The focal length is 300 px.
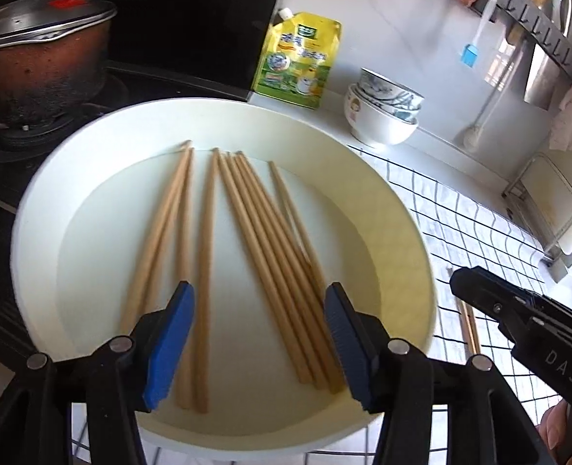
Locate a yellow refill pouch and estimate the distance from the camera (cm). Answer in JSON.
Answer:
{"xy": [297, 59], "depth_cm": 47.2}

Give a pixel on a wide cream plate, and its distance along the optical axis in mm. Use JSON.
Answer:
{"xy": [36, 197], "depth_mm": 135}

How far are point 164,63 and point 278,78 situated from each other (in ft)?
0.69

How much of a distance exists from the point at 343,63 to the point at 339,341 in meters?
0.53

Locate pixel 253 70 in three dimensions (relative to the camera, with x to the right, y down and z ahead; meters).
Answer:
(-0.050, -0.270, 0.444)

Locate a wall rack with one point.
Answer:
[504,2]

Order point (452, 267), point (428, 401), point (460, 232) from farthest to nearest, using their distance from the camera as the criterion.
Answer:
point (460, 232) → point (452, 267) → point (428, 401)

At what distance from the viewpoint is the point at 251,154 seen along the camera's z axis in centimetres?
30.9

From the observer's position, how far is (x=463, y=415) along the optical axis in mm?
58

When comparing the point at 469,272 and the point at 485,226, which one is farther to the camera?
the point at 485,226

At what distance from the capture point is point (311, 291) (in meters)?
0.22

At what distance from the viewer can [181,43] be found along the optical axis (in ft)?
1.34

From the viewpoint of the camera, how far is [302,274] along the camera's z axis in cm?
22.8

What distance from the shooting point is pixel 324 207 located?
0.982 feet

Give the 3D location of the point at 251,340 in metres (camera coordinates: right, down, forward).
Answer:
(-0.021, 0.071, 0.187)

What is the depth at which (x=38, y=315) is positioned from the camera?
109 mm

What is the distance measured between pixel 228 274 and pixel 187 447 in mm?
136

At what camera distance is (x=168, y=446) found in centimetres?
8.7

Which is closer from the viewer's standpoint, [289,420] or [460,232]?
[289,420]

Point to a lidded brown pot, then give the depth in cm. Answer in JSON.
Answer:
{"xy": [36, 65], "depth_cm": 15.4}

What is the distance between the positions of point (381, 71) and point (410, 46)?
0.262ft
